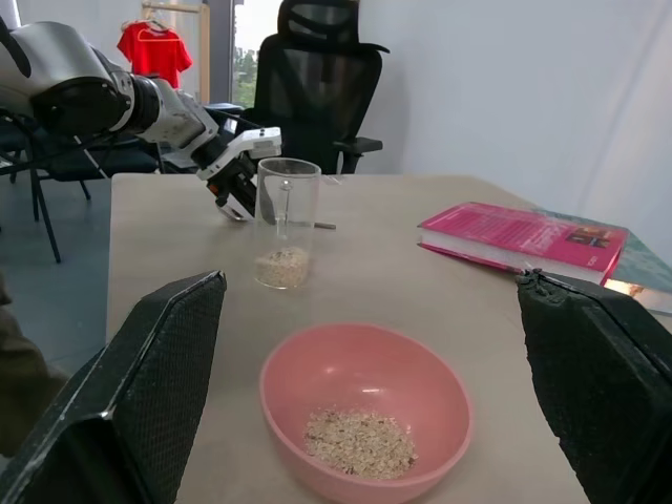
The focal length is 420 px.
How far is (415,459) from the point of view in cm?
26.2

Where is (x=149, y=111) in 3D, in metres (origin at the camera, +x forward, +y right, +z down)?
(0.421, -0.187, -0.143)

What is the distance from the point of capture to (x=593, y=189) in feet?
2.999

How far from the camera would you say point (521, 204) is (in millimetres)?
820

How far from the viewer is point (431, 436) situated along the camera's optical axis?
27.4 cm

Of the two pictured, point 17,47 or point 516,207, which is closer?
point 17,47

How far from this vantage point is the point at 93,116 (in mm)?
360

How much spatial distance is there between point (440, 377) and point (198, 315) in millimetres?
248

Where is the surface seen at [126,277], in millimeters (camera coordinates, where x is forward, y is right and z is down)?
(422, -211, 27)

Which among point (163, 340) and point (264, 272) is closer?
point (163, 340)

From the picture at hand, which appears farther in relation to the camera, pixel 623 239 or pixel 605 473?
pixel 623 239

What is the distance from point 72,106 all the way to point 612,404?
0.407 m

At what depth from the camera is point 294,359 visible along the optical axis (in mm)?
293

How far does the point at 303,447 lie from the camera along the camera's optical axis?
26.0 centimetres

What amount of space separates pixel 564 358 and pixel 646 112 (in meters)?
0.999

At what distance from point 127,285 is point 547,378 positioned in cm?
41.1

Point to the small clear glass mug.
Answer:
(287, 221)

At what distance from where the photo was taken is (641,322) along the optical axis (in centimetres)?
6.7
